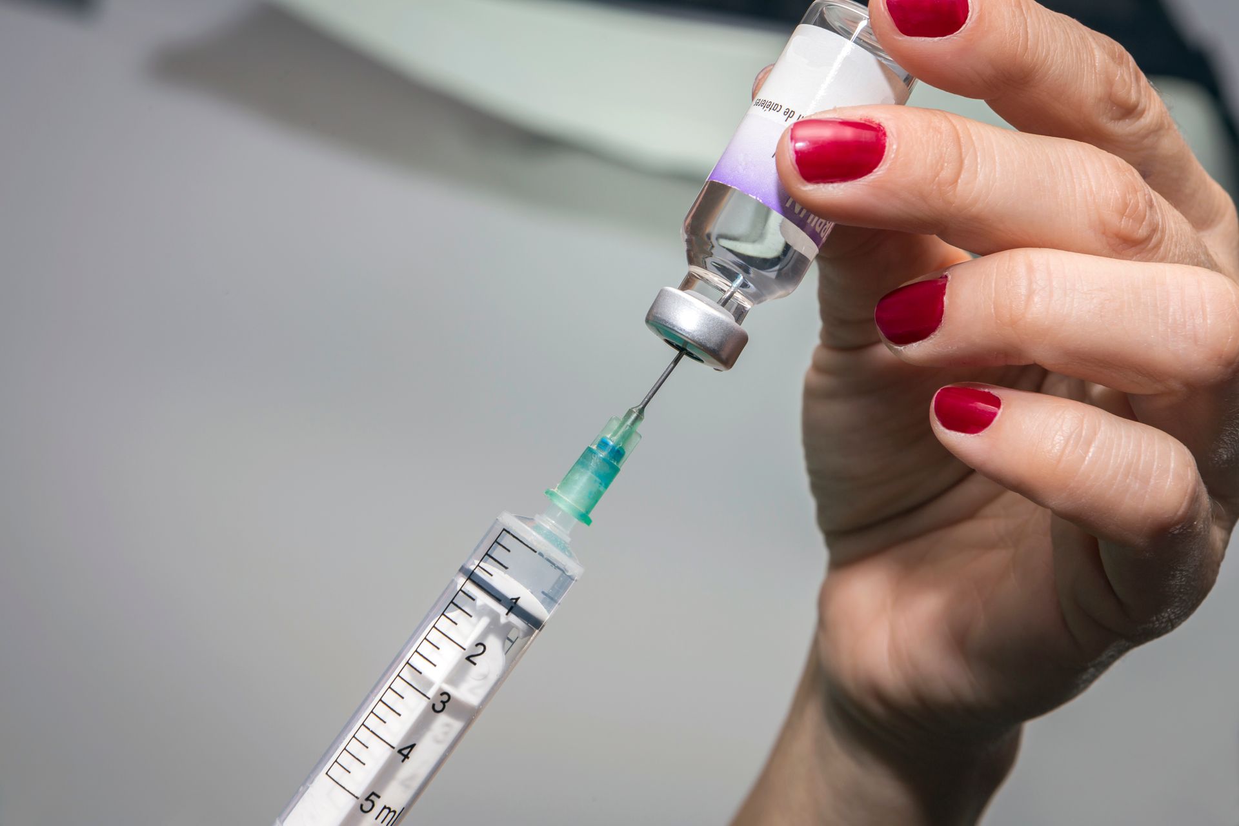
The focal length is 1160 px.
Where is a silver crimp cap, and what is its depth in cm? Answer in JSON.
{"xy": [697, 327], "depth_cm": 15.5}
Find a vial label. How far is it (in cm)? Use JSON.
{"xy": [797, 99], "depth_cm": 15.3}
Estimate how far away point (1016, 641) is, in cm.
18.6
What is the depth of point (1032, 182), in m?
0.15
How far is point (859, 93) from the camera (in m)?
0.15
